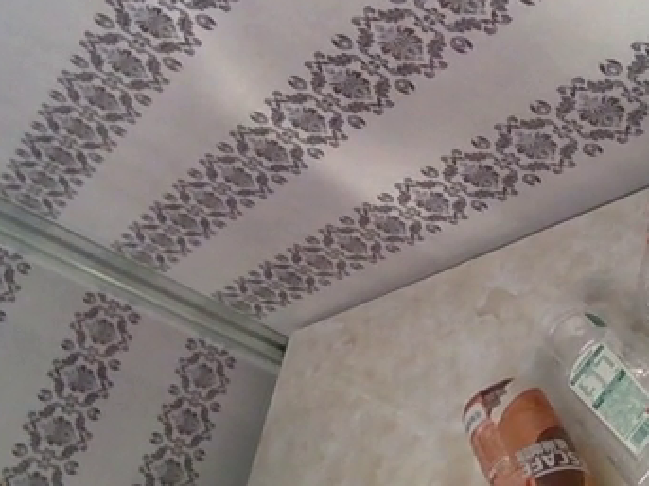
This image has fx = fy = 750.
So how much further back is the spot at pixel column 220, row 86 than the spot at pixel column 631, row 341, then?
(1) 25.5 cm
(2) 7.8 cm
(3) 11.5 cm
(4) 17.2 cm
(4) 17.2 cm
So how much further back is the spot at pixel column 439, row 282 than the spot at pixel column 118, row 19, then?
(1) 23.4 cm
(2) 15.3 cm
(2) 15.3 cm
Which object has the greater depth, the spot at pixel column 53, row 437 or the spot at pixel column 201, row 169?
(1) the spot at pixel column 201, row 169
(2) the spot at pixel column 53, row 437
(2) the spot at pixel column 53, row 437
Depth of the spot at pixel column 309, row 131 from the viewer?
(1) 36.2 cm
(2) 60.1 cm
(2) 60.1 cm
